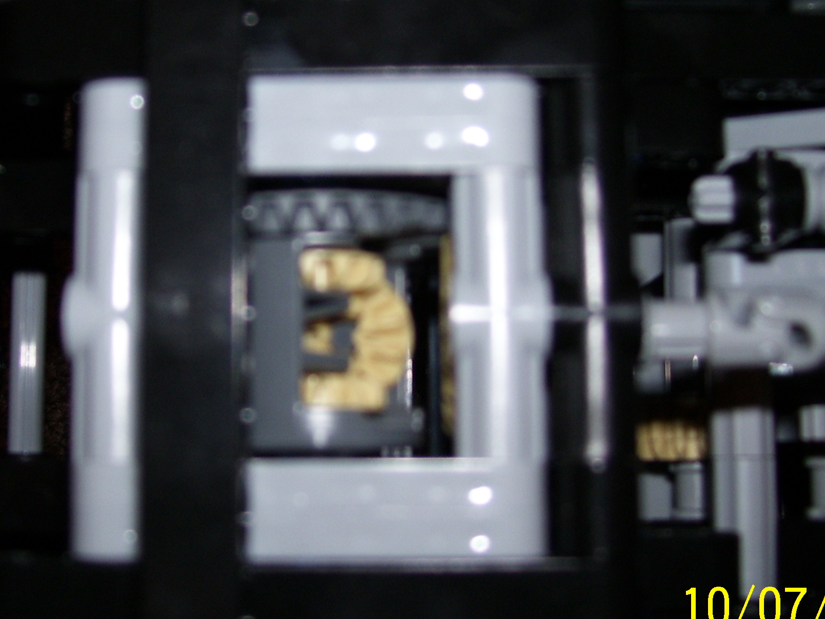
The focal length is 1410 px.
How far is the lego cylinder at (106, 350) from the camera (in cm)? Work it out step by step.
Edges: (103, 80), (97, 560)
Physical span ≈ 4.1 cm
Span in pixels = √((103 − 97)² + (560 − 80)²) = 480 px
Distance from the camera = focal length × physical span ÷ span in pixels = 1410 × 4.1 ÷ 480 = 12.0 cm
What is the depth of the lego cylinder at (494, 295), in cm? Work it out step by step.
Edges: (499, 164), (499, 457)
Physical span ≈ 2.5 cm
Span in pixels = 457 − 164 = 293 px
Distance from the camera = focal length × physical span ÷ span in pixels = 1410 × 2.5 ÷ 293 = 12.0 cm
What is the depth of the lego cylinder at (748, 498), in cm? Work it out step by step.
Edges: (744, 406), (747, 590)
Physical span ≈ 2.2 cm
Span in pixels = √((747 − 744)² + (590 − 406)²) = 184 px
Distance from the camera = focal length × physical span ÷ span in pixels = 1410 × 2.2 ÷ 184 = 16.9 cm
